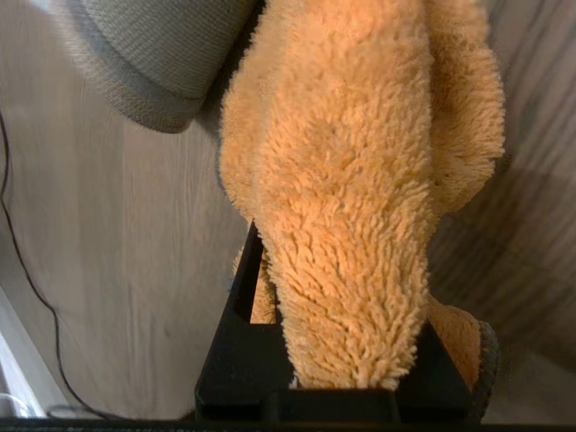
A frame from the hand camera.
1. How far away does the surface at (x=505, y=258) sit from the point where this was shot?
I'd estimate 0.183 metres.
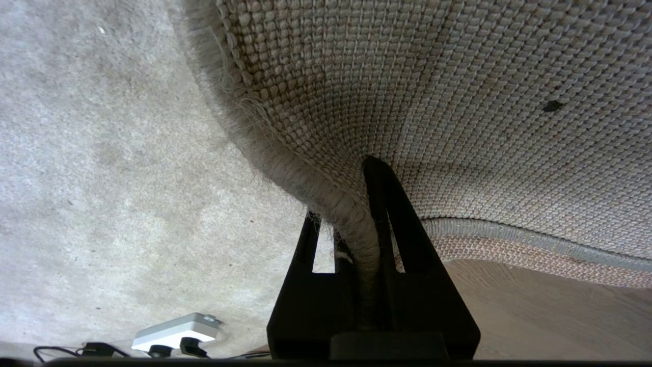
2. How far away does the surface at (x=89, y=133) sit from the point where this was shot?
I'd estimate 0.250 metres.
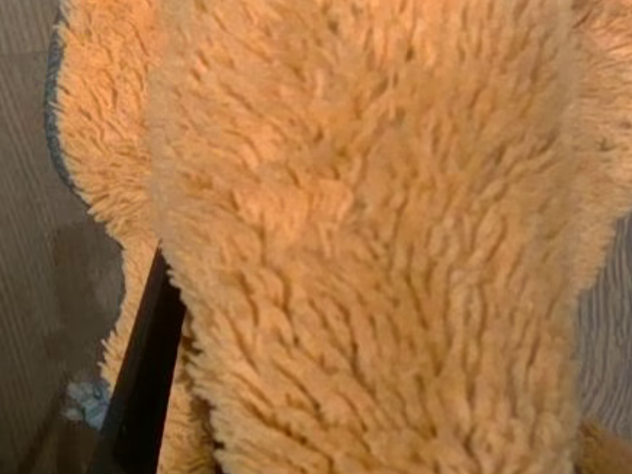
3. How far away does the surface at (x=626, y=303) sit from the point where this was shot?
I'd estimate 0.519 metres.
